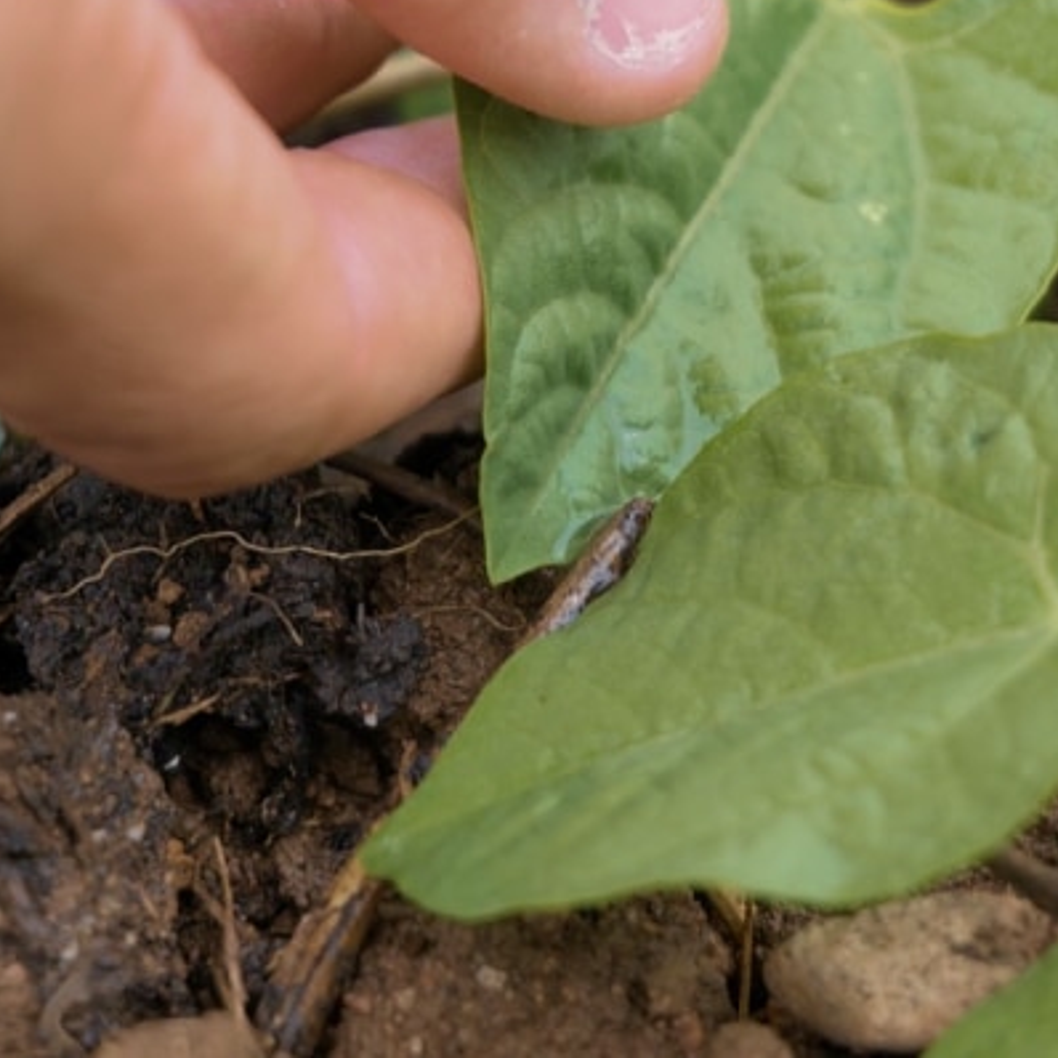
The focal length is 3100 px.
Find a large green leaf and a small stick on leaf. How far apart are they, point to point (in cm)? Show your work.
Large green leaf: pixel (777, 155), depth ≈ 21.9 cm
Small stick on leaf: pixel (594, 570), depth ≈ 20.0 cm
Difference in the image plane ≈ 3.1 cm
Depth difference = 21.9 - 20.0 = 1.9 cm
Total distance = √(difference in the image plane² + depth difference²) = √(3.1² + 1.9²) = 3.6 cm
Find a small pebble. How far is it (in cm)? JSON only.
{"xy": [905, 966], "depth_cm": 18.4}
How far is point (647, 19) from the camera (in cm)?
20.2
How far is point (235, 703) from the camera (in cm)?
19.4
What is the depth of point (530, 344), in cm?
20.3
